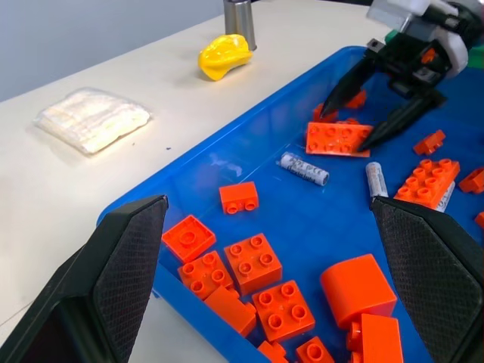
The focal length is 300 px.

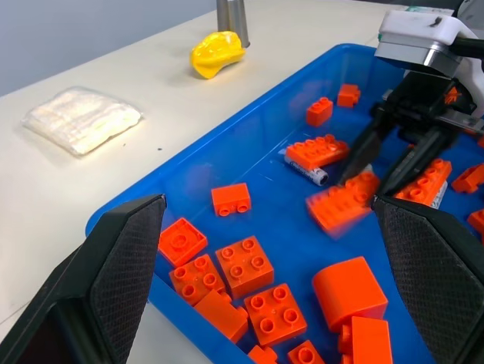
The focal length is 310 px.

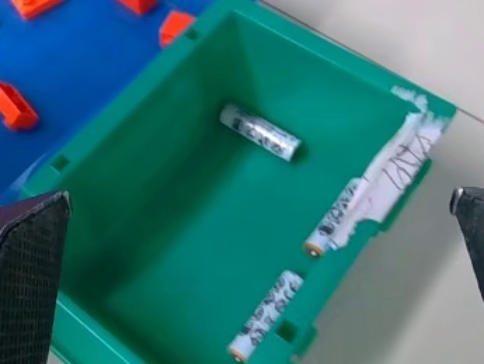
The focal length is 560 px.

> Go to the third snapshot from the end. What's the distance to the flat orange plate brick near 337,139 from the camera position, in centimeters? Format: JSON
{"answer_cm": 29.0}
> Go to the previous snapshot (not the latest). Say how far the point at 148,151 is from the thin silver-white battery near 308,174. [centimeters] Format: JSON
{"answer_cm": 17.9}
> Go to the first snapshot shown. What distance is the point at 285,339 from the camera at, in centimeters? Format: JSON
{"answer_cm": 17.2}
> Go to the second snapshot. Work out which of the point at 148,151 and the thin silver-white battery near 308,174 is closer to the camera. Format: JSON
{"answer": "thin silver-white battery near 308,174"}
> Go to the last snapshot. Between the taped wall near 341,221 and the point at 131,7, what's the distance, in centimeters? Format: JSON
{"answer_cm": 20.7}
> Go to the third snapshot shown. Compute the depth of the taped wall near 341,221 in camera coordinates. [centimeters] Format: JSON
{"answer_cm": 22.2}
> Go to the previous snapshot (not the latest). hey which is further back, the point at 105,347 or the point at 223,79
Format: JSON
{"answer": "point at 223,79"}
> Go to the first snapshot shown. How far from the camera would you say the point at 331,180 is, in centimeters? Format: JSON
{"answer_cm": 26.9}
